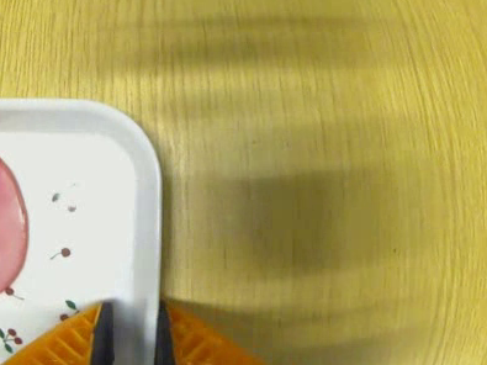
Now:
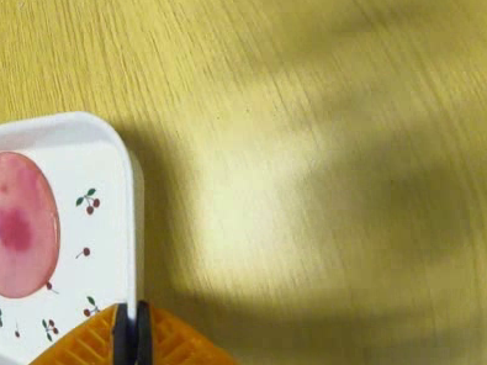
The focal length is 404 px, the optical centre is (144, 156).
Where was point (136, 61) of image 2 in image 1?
[176, 41]
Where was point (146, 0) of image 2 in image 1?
out of view
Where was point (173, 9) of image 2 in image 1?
[234, 2]
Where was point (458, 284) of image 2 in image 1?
[415, 342]
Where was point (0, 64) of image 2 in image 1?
out of view
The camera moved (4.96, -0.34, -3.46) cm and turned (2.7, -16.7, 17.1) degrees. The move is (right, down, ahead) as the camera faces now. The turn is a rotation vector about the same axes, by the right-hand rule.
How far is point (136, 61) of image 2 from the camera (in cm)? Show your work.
Same point in image 1: (176, 41)
Lens distortion: too large to triangulate
Depth ≈ 19.7 cm
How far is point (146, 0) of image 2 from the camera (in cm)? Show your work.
Same point in image 1: out of view, so can't triangulate
Depth ≈ 20.0 cm
